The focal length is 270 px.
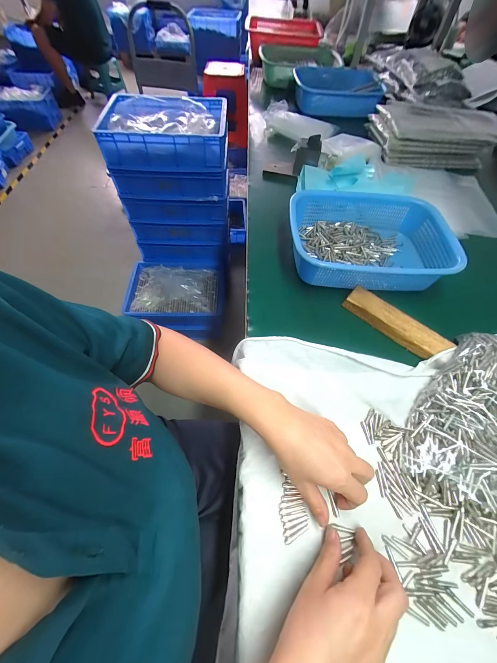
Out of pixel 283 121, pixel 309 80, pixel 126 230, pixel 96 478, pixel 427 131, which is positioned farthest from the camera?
pixel 126 230

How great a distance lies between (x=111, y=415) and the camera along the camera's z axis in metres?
0.211

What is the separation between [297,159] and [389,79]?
57.1cm

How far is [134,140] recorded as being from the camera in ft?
2.755

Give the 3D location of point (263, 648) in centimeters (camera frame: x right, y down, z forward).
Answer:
(1.4, 28.4, 23.9)

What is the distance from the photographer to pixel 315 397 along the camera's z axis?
371 millimetres

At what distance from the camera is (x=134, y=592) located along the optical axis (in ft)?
0.575

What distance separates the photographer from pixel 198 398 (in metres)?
0.328

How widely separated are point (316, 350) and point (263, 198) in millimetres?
402

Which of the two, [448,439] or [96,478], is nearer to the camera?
[96,478]

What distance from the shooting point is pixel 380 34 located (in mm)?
1147

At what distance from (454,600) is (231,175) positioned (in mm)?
1986

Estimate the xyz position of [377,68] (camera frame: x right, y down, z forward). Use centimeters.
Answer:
(45.5, -93.0, 94.6)

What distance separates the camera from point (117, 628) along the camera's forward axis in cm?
16.0

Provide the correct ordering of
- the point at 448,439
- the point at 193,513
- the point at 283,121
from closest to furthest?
the point at 193,513, the point at 448,439, the point at 283,121

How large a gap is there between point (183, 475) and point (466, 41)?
1.797 m

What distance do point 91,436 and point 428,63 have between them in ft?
3.960

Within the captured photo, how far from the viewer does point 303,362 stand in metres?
0.391

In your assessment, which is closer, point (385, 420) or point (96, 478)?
point (96, 478)

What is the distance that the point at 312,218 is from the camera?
558 mm

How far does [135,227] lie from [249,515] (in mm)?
1134

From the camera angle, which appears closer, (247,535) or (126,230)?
(247,535)

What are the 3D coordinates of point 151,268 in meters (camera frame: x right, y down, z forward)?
(-0.440, -0.285, 1.212)
